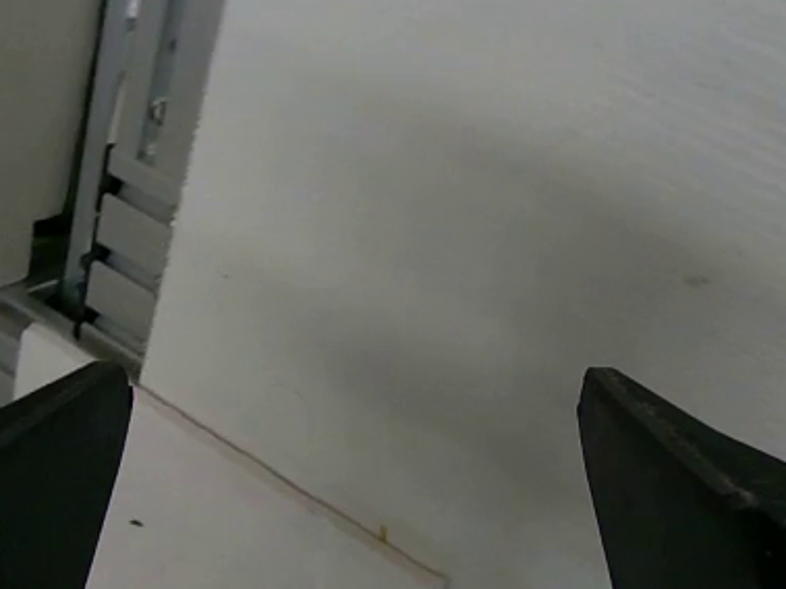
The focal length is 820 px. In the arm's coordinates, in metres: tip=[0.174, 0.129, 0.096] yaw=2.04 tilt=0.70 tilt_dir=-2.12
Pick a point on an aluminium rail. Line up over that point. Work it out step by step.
Aluminium rail: at (144, 96)
Spot straight below the gripper: (493, 264)
Gap right in the image ~ -0.135 m
Gap up in the image ~ 0.041 m
Image right, in the arm's axes = (cos(yaw), sin(yaw)) = (cos(2.04), sin(2.04)) = (-0.452, 0.892)
Image up, in the arm's axes = (-sin(yaw), cos(yaw)) = (-0.892, -0.452)
Move = gap right * image right + gap up * image up = -0.135 * (-0.452, 0.892) + 0.041 * (-0.892, -0.452) = (0.024, -0.139) m
Goal = tip + move = (0.174, 0.129) + (0.024, -0.139) = (0.198, -0.010) m
Distance to move = sqrt(0.024**2 + (-0.139)**2) = 0.141 m
Lined up already (within 0.02 m)? 0.141 >= 0.02, so no
